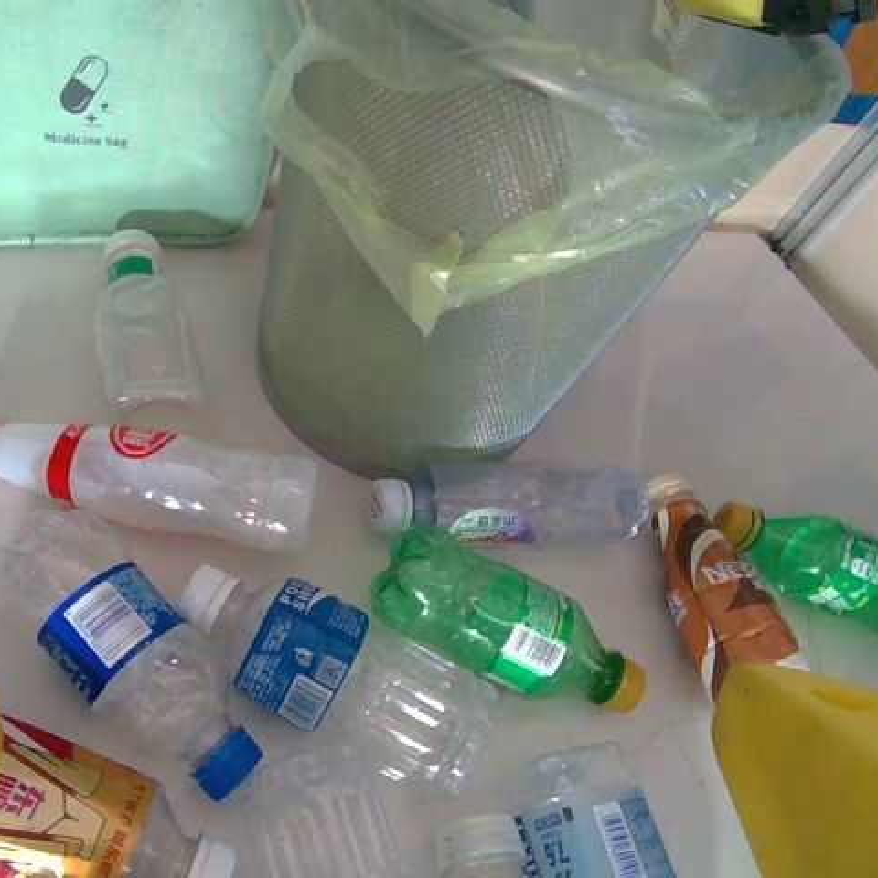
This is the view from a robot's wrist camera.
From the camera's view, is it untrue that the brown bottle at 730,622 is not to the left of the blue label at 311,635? No.
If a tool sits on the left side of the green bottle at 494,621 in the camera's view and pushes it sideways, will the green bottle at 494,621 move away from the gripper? Yes.
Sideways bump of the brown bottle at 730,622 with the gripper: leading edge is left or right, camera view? Right.
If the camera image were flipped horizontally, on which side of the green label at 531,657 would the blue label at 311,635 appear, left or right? Right.
